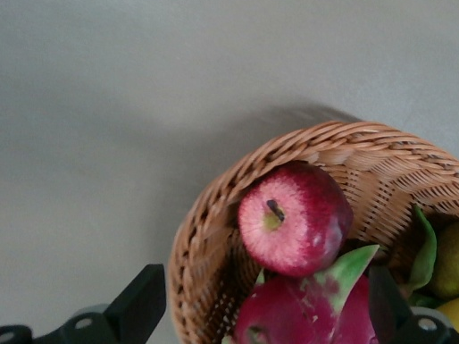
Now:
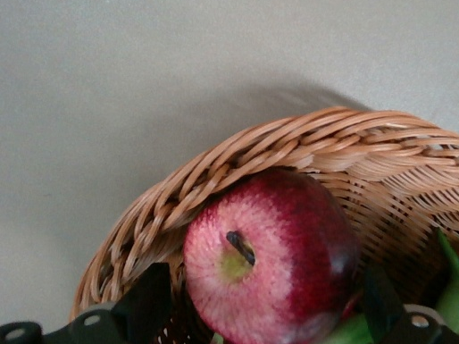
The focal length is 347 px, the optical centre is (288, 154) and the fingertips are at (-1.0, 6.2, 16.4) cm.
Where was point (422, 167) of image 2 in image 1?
[393, 158]
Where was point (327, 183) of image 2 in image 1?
[331, 173]
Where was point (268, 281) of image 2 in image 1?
[293, 226]
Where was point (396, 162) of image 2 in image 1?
[374, 154]
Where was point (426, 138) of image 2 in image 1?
[391, 137]
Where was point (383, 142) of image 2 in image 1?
[362, 141]
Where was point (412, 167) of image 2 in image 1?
[386, 158]
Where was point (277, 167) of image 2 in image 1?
[295, 161]
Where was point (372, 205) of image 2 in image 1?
[365, 189]
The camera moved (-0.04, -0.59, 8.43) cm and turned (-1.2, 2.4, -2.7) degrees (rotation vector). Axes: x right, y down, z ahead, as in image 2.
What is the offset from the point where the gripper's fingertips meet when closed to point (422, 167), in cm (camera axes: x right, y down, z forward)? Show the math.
Same point in image 1: (393, 158)
Lens distortion: small
With the camera's turn undone = (393, 158) rotated by (1.2, -2.4, 2.7) degrees = (377, 155)
Parallax in x = 377 − 422 = -45 px
Pixels from centre = 377 − 288 = 89 px
Depth = (focal length × move right − pixels from centre × move ahead) ÷ parallax = (347 × (-0.04) − 89 × 8.43) ÷ (-45) = (-13.88 − 750.27) ÷ (-45) = -764.15 ÷ (-45) = 17.0 cm
Right of the camera = (x − centre x) × depth ÷ focal length = (422 − 288) × 17.0 ÷ 347 = 6.6 cm
Down from the camera = (y − centre y) × depth ÷ focal length = (167 − 154) × 17.0 ÷ 347 = 0.6 cm
Offset = (right, down, depth) − fingertips = (6.6, 0.6, 17.0) − (-1.0, 6.2, 16.4) = (7.6, -5.6, 0.6) cm
Between the fingers? no
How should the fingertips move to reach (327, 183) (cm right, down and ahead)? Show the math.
Same point in image 1: (331, 173)
Lens distortion: small
With the camera's turn undone = (331, 173) rotated by (1.2, -2.4, 2.7) degrees = (316, 167)
Parallax in y = 167 − 183 = -16 px
Pixels from centre = 167 − 154 = 13 px
Depth = (focal length × move down − pixels from centre × move ahead) ÷ parallax = (347 × (-0.59) − 13 × 8.43) ÷ (-16) = (-204.73 − 109.59) ÷ (-16) = -314.32 ÷ (-16) = 19.6 cm
Right of the camera = (x − centre x) × depth ÷ focal length = (327 − 288) × 19.6 ÷ 347 = 2.2 cm
Down from the camera = (y − centre y) × depth ÷ focal length = (183 − 154) × 19.6 ÷ 347 = 1.6 cm
Offset = (right, down, depth) − fingertips = (2.2, 1.6, 19.6) − (-1.0, 6.2, 16.4) = (3.2, -4.6, 3.2) cm
Between the fingers? no
